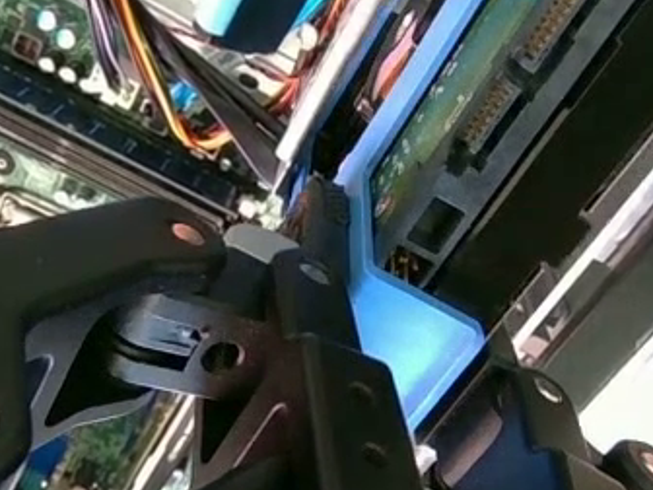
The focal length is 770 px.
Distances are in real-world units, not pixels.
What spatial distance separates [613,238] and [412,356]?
0.288 feet

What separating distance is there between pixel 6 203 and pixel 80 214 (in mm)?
283

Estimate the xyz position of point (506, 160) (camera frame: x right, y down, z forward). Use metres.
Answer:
(0.031, -0.015, 0.136)

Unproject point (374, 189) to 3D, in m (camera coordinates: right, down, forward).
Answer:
(0.010, -0.011, 0.160)

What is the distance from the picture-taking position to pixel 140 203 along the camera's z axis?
4.33 inches

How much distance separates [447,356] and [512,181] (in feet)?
0.110

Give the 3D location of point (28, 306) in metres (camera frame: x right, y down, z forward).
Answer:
(-0.032, 0.006, 0.081)

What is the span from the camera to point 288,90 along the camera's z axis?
281 mm

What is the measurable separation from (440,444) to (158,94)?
0.200 meters

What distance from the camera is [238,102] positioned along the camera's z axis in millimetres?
282

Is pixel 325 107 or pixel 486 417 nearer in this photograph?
pixel 486 417

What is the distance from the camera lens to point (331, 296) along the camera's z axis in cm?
11.5

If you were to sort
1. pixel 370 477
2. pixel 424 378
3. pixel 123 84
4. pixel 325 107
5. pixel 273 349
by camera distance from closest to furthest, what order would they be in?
pixel 370 477 → pixel 273 349 → pixel 424 378 → pixel 325 107 → pixel 123 84

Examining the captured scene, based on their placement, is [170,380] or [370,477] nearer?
[370,477]

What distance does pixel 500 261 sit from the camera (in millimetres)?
140

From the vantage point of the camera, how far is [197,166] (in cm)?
33.9

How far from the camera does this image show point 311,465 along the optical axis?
7.6 centimetres

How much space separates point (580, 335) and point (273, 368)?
12.2cm

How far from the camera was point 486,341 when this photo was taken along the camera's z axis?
0.441 ft

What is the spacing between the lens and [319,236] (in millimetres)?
136

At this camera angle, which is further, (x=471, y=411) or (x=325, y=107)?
(x=325, y=107)

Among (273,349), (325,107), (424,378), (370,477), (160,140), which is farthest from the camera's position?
(160,140)

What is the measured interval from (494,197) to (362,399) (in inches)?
2.45
